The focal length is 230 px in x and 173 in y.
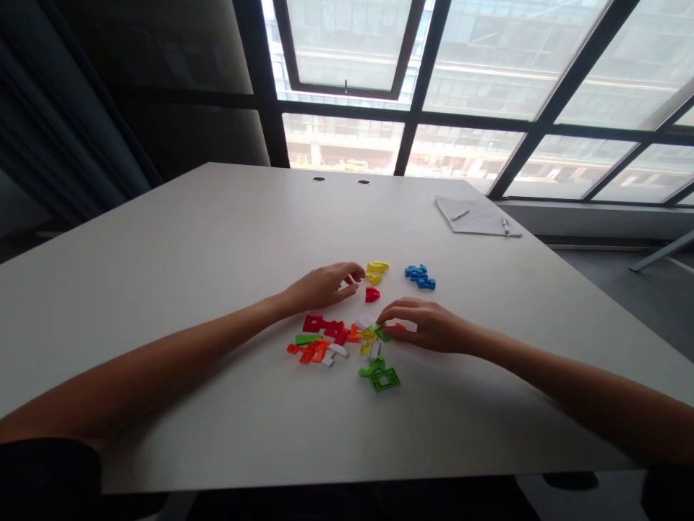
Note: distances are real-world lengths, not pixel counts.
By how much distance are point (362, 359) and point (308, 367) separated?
0.077 metres

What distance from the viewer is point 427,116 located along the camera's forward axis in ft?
4.167

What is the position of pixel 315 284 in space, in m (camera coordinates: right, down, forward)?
(-0.047, 0.049, 0.349)

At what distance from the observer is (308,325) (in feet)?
1.228

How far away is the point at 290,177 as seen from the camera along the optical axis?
0.979m

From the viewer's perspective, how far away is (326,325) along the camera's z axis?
1.206 feet

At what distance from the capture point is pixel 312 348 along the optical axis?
333mm

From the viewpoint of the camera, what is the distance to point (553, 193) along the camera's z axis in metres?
1.735

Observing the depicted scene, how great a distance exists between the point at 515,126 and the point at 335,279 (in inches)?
75.12

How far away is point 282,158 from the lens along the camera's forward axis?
1517 millimetres

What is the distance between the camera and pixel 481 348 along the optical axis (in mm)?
264

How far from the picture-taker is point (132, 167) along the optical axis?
1435mm

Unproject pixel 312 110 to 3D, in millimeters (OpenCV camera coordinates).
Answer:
(-180, -1065, 1220)

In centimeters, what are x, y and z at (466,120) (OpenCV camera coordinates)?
(72.4, -112.3, 131.5)

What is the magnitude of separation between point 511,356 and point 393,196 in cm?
77.9

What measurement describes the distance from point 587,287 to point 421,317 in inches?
17.69

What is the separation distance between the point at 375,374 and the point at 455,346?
11.6 cm

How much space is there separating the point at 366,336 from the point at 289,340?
11.6 cm
